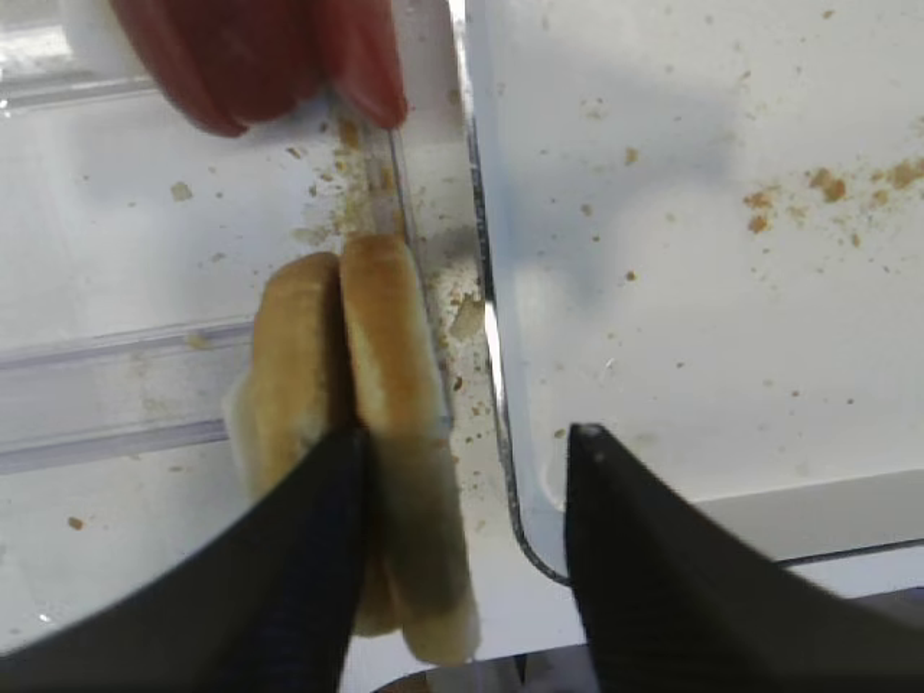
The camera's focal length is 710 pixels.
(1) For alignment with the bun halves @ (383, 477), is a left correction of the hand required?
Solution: Yes.
